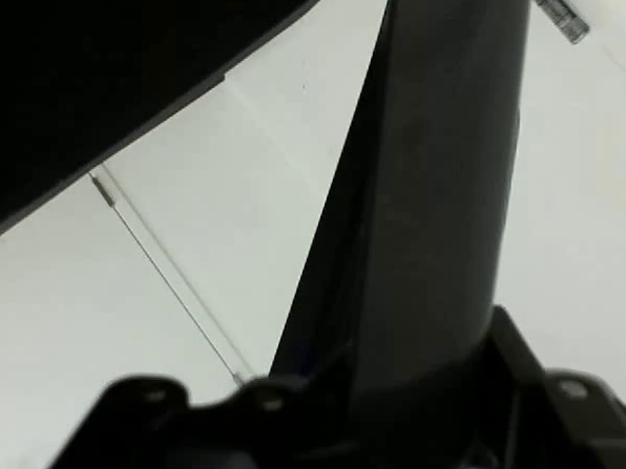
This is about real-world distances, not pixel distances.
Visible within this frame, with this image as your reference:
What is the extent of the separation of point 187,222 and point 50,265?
1.654 feet

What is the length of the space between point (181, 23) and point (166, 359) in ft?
6.720

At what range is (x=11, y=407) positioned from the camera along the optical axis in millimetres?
2516

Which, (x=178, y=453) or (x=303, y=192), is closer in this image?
(x=178, y=453)

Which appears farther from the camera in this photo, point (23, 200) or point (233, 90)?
point (233, 90)

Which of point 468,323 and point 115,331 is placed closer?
point 468,323

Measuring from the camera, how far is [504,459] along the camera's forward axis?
14.3 cm

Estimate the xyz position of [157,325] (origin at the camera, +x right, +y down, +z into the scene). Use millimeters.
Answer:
(-528, 310, 2574)

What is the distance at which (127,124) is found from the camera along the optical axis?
59.8 cm

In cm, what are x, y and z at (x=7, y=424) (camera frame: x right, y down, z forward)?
(-101.6, 63.3, 249.8)

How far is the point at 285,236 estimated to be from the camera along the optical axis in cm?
262.6

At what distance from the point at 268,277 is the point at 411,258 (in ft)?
8.086

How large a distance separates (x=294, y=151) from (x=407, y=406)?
2541mm

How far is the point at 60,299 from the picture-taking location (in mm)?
2631

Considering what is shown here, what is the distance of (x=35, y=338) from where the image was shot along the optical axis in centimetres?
259.1

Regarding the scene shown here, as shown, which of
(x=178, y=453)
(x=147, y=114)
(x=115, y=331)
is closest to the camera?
(x=178, y=453)

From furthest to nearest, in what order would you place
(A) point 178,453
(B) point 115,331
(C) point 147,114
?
(B) point 115,331
(C) point 147,114
(A) point 178,453

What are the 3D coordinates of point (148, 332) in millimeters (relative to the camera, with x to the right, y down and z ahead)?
(-556, 330, 2569)

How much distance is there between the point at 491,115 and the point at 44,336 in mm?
2649

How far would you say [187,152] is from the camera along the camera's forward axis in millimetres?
2797

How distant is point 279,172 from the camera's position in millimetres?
2697

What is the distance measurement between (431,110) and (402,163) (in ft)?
0.037

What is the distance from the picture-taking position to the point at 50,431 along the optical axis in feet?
8.133
